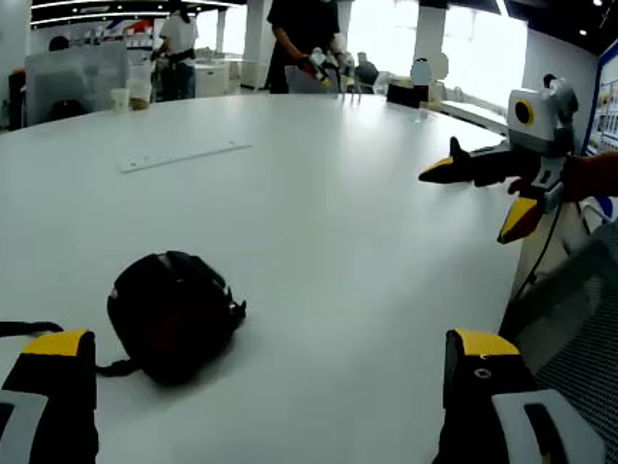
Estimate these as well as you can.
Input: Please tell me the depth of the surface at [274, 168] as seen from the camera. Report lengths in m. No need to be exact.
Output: The depth is 0.57 meters.
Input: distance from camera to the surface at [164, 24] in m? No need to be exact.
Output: Roughly 2.23 meters from the viewpoint.
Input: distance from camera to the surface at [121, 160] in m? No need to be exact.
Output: I'd estimate 0.51 meters.
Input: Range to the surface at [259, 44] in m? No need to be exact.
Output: Around 5.44 meters.
